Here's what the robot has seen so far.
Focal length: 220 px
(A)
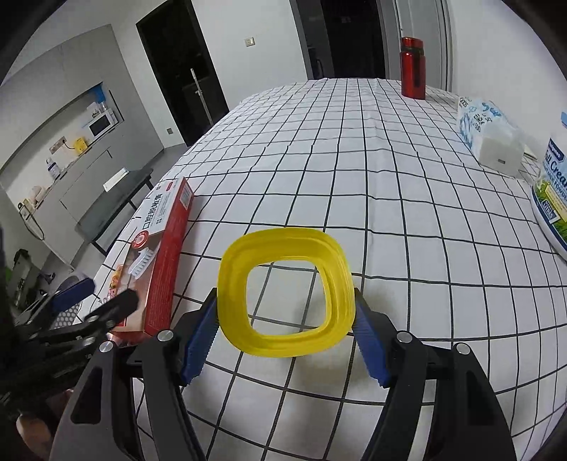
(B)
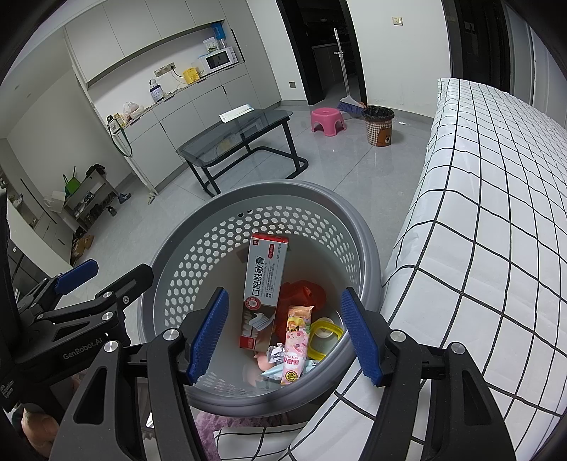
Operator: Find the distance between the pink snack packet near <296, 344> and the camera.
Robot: 0.305 metres
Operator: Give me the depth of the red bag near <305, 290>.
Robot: 0.351 metres
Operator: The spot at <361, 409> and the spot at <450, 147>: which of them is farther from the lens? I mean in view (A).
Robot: the spot at <450, 147>
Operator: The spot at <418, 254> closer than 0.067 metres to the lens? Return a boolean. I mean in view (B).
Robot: false
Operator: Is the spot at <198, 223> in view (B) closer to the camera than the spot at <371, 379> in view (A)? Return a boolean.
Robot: false
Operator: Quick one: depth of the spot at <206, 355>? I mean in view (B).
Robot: 0.078 metres
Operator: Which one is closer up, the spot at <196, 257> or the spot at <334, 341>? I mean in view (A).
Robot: the spot at <334, 341>
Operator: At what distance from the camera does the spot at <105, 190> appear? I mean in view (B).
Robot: 2.388 metres
